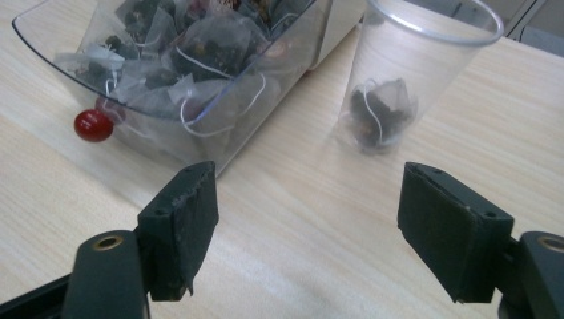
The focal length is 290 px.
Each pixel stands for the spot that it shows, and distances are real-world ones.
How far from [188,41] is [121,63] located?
0.158ft

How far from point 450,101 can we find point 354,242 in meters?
0.174

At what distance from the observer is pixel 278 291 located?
0.142m

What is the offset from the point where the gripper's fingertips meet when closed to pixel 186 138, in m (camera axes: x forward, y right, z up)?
(0.021, -0.052, 0.016)

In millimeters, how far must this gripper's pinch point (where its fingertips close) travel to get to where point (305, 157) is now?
83

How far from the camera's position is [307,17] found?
0.180 m

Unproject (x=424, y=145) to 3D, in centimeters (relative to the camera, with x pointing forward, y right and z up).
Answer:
(21.7, 10.8, 1.0)

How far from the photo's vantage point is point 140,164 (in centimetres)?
17.6

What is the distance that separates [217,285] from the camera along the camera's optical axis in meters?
0.141

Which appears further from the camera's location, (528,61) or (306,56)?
(528,61)

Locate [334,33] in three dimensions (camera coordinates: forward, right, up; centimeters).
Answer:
(22.5, 4.1, 9.8)

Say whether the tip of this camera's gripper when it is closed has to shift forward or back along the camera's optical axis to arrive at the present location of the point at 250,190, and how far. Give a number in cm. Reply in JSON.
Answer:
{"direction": "forward", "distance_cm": 6.2}

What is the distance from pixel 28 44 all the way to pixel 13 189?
0.078 meters

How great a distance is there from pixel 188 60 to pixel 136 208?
86mm

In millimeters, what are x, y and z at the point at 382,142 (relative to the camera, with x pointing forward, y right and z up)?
(193, 67, 11)

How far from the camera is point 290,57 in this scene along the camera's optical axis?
0.186 metres

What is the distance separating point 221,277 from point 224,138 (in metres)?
0.071

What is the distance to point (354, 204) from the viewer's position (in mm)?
178

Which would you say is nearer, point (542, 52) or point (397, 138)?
point (397, 138)

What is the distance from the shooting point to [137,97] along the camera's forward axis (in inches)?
5.77

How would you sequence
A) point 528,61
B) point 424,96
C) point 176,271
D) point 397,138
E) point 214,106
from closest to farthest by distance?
point 176,271, point 214,106, point 424,96, point 397,138, point 528,61

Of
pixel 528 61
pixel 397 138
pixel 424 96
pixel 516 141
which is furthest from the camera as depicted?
pixel 528 61

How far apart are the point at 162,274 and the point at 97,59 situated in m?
0.157

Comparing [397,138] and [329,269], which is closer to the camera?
[329,269]

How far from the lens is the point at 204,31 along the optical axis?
0.160 metres

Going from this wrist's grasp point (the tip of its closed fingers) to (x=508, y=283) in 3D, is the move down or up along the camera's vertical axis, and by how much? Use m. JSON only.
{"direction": "down", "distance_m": 0.021}

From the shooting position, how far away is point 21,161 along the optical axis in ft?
0.550
